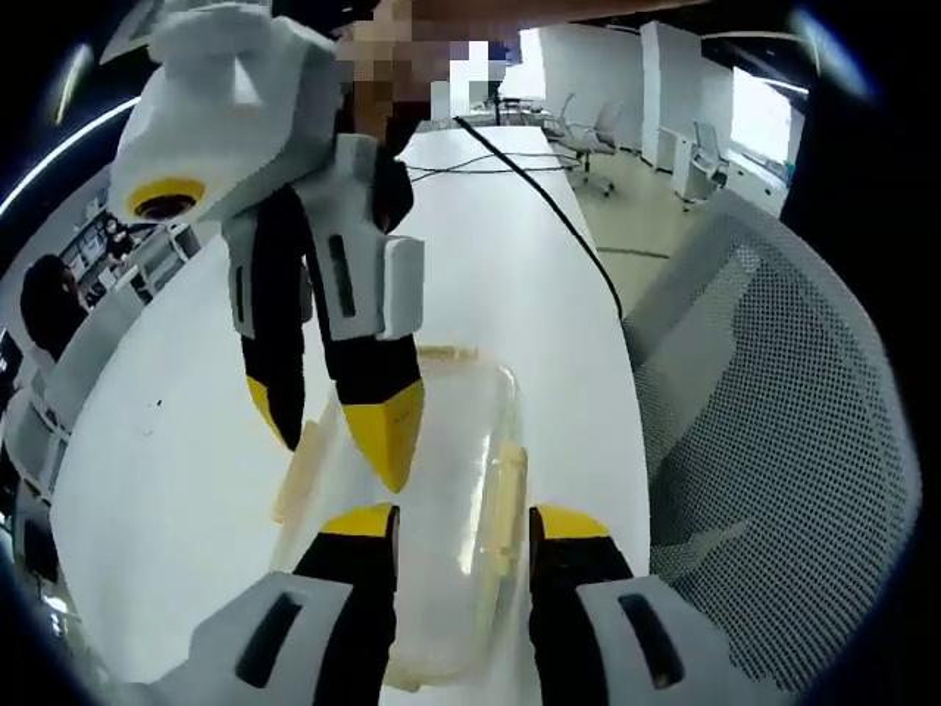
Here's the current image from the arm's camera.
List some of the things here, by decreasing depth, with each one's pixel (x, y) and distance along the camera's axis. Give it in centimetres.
1. white cabinet: [668, 140], 271.4 cm
2. white office chair: [555, 128], 245.1 cm
3. white cabinet: [690, 183], 235.0 cm
4. white office chair: [599, 138], 227.3 cm
5. clear plastic container: [462, 502], 19.5 cm

